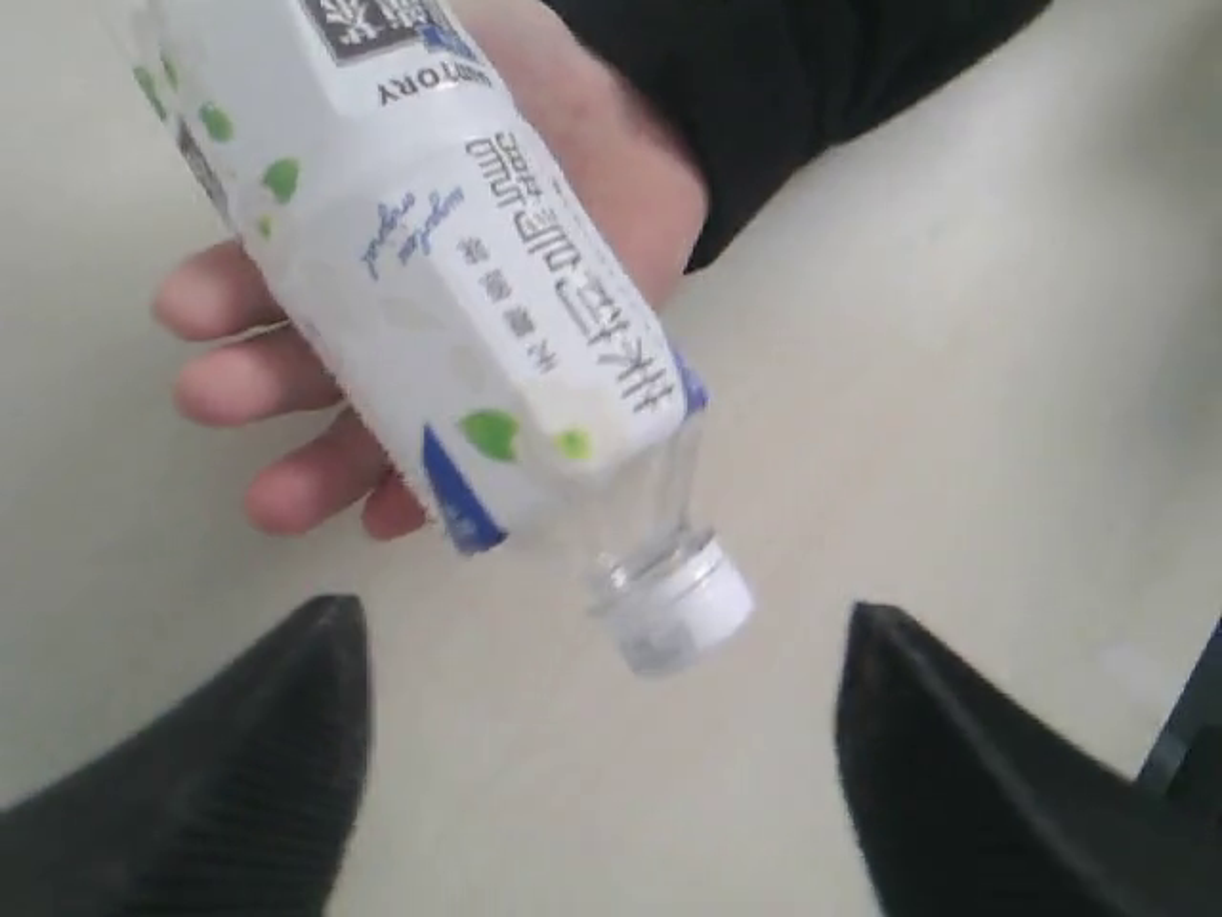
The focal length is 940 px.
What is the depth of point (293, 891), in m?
0.097
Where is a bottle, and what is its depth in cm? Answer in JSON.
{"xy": [480, 287], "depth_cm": 12.5}
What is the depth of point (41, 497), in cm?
26.4
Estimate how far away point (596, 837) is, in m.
0.297
